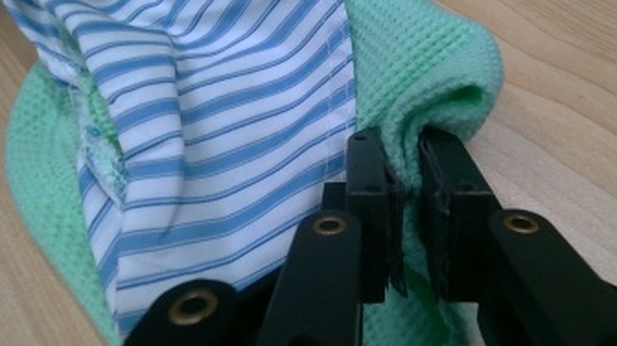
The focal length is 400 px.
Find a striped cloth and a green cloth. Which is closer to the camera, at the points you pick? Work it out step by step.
Striped cloth: pixel (207, 43), depth ≈ 12.9 cm
Green cloth: pixel (424, 52), depth ≈ 9.4 cm
Depths: 9.4 < 12.9
Closer: green cloth
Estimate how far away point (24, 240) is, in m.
0.10
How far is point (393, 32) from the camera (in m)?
0.10
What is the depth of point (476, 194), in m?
0.07
